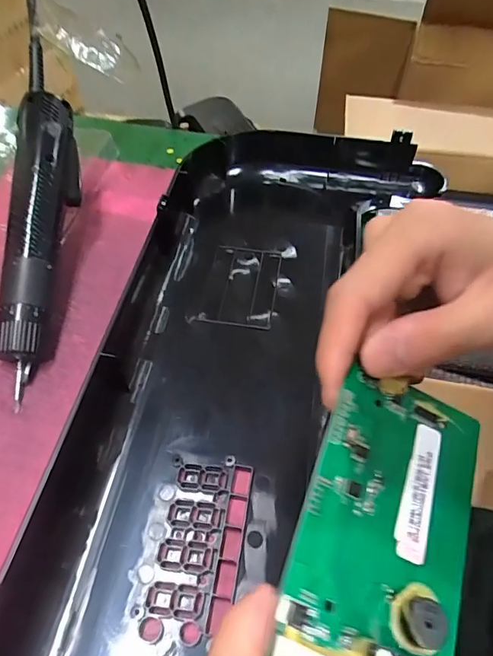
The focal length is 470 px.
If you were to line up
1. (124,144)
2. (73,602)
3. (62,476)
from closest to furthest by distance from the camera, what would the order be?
(73,602) < (62,476) < (124,144)

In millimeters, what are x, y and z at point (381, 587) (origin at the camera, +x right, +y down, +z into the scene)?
(43, 84, 153)

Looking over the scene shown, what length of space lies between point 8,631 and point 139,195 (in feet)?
1.066

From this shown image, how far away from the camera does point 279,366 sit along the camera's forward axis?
31.5 cm

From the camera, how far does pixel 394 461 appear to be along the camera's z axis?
0.174 metres

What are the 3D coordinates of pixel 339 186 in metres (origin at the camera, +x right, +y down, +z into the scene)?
(0.079, -0.121, 0.399)

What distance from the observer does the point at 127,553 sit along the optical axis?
225 mm

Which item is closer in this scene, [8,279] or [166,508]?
[166,508]

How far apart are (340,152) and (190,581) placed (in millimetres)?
342

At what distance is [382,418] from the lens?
180mm

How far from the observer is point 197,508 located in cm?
23.6

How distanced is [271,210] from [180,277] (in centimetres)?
11.1

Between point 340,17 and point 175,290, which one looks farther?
point 340,17

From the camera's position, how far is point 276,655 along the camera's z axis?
0.130 meters

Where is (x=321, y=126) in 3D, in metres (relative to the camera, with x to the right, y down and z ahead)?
(0.274, -0.742, 1.728)

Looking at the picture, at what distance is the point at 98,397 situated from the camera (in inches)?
10.54

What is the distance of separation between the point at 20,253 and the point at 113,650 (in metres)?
0.227

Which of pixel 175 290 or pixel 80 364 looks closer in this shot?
pixel 80 364

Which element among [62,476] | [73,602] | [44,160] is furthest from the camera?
[44,160]

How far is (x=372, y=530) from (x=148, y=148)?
1.373 ft

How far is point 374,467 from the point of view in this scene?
169 mm

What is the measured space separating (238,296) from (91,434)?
0.478 feet

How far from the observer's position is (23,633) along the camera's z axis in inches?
7.97
